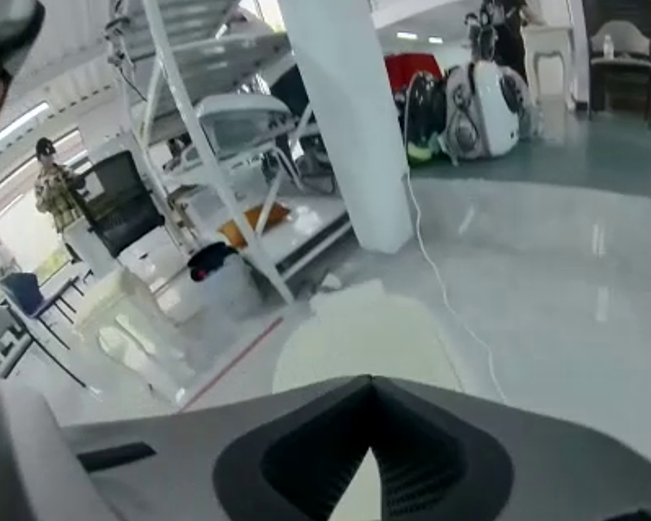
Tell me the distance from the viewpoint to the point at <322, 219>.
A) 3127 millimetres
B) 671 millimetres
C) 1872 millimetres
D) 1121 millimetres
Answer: D)
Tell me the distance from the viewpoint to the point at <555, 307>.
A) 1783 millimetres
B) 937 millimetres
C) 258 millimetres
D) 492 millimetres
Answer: D)
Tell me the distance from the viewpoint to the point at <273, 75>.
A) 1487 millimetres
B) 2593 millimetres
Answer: A)
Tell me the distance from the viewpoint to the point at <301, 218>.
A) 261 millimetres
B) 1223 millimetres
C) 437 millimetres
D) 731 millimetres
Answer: B)
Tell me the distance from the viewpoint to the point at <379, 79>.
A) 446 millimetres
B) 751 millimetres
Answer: B)
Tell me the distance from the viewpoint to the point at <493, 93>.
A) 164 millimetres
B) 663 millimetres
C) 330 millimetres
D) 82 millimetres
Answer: B)
